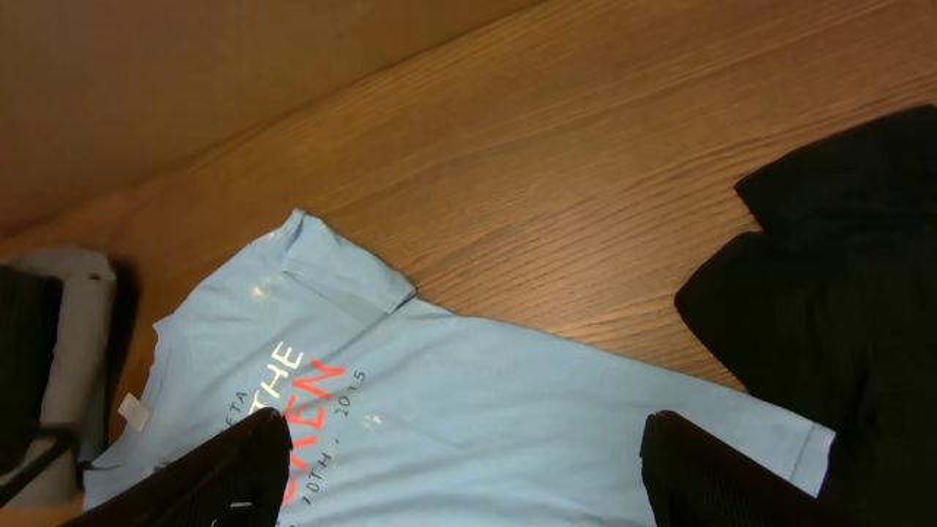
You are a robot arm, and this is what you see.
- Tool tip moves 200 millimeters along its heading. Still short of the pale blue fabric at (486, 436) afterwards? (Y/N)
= Y
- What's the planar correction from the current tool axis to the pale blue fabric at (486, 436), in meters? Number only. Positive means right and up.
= +0.021, -0.289
